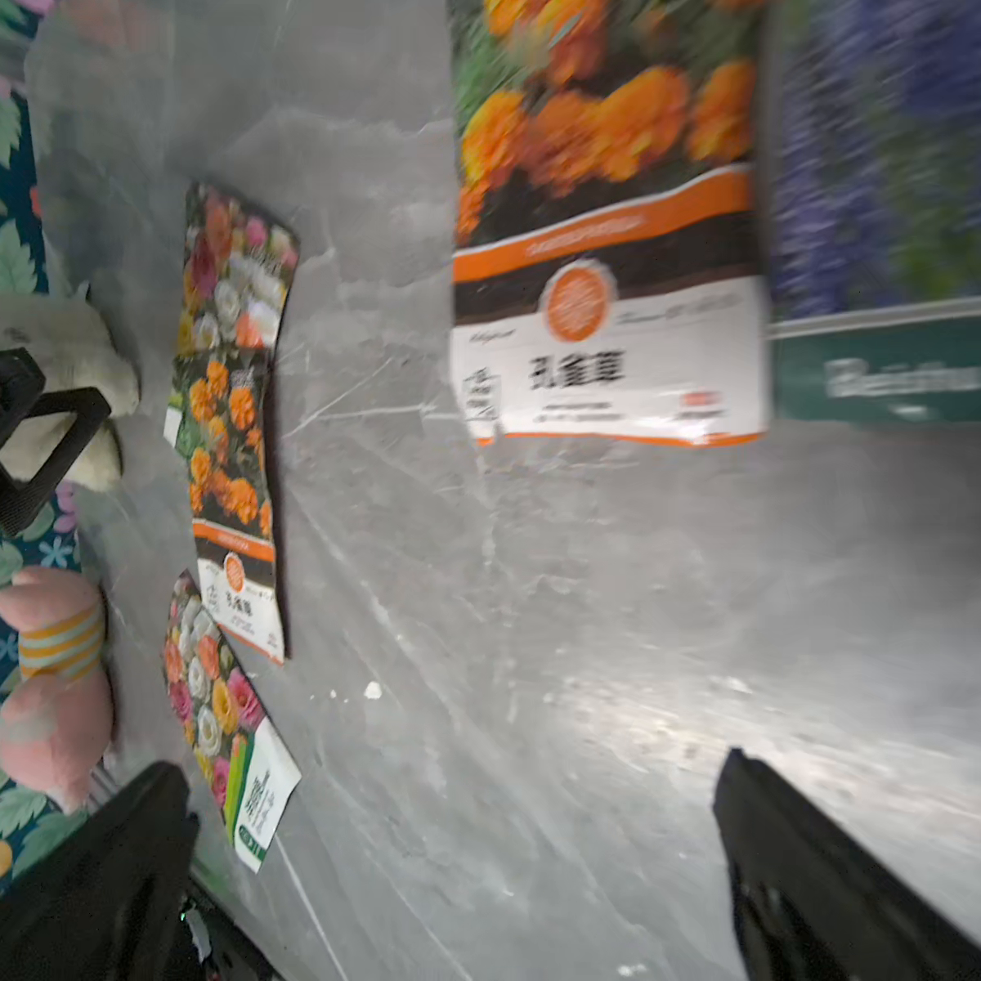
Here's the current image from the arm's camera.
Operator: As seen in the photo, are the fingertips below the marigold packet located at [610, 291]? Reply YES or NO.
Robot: YES
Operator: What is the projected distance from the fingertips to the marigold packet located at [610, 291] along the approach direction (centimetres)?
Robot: 12.4
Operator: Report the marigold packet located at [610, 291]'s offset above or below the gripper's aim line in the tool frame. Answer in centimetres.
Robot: 6.0 up
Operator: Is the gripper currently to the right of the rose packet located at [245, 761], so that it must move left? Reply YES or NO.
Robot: YES
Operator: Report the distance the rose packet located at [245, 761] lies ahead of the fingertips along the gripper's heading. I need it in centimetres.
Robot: 19.7
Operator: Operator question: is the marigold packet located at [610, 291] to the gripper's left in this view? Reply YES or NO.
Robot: NO
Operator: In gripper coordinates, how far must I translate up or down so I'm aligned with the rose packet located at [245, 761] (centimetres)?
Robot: 24.4 down
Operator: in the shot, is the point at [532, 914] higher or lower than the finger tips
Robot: lower
